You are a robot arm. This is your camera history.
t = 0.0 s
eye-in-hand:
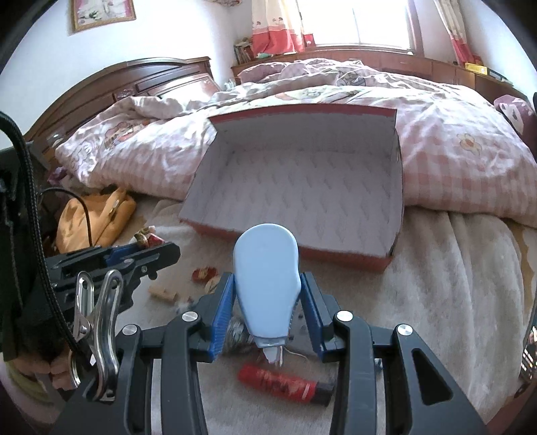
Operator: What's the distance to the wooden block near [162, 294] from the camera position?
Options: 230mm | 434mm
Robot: 230mm
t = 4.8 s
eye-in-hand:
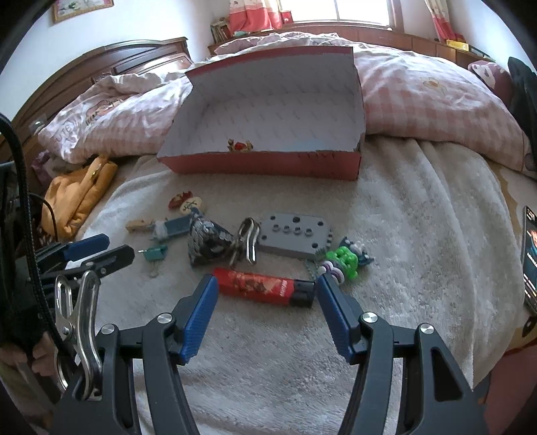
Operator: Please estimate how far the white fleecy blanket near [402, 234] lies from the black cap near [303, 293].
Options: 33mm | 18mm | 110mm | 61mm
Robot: 110mm
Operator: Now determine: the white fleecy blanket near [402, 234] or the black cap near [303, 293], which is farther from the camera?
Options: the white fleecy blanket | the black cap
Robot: the white fleecy blanket
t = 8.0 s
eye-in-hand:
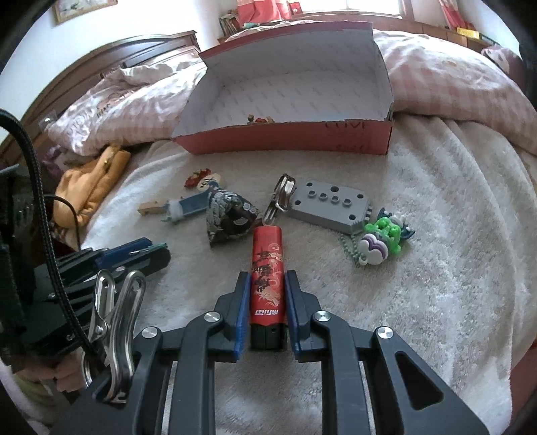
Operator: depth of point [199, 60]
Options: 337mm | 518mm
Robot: 518mm
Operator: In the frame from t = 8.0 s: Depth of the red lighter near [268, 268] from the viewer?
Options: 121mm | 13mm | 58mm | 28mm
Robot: 121mm
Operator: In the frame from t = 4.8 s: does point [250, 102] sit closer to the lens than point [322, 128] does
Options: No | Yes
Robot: No
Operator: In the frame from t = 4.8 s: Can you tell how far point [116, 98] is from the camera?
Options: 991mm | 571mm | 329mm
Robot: 571mm
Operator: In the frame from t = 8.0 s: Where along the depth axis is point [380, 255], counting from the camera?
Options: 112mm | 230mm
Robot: 112mm
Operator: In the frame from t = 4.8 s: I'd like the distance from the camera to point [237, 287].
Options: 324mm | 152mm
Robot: 152mm
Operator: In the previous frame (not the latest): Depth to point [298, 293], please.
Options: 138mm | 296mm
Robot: 138mm
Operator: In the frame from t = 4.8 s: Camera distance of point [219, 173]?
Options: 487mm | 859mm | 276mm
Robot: 276mm
